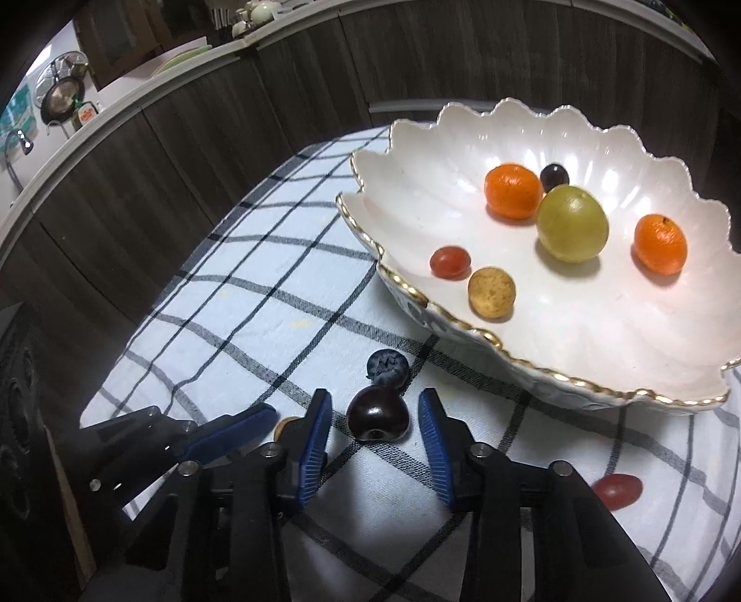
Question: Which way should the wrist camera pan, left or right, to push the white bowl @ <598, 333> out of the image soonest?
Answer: left

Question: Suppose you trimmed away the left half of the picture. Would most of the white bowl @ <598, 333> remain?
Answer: yes

